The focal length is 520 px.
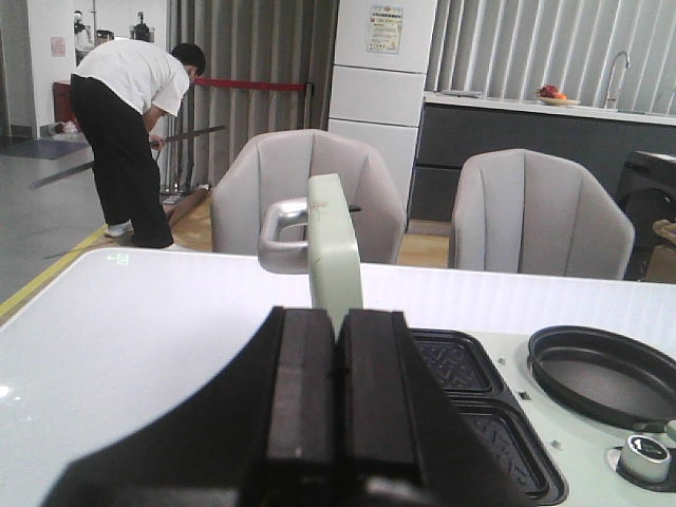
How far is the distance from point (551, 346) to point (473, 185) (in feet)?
2.66

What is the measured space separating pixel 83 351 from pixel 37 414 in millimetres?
113

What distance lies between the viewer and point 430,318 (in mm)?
762

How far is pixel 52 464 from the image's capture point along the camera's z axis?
0.45 metres

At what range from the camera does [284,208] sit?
453 mm

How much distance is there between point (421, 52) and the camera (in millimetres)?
3149

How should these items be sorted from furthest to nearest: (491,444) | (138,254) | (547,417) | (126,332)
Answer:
(138,254)
(126,332)
(547,417)
(491,444)

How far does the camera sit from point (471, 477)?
0.219ft

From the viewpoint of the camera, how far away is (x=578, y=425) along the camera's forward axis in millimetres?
463

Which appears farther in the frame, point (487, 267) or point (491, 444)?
point (487, 267)

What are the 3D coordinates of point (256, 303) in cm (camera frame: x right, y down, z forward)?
(-12.1, 10.8, 75.8)

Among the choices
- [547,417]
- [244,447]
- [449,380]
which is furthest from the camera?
[449,380]

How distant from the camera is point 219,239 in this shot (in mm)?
1276

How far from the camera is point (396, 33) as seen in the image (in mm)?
3117

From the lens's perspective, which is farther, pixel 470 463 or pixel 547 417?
pixel 547 417

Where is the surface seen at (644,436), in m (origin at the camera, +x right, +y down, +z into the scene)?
(0.250, 0.169, 0.426)

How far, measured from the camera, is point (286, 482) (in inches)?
2.75

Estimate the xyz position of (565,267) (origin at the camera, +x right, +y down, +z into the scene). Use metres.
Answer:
(0.611, 0.102, 1.404)

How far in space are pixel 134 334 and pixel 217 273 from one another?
0.21 m

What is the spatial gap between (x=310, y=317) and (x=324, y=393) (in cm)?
2.7

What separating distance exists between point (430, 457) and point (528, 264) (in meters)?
1.45

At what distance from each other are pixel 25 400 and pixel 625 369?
2.057ft
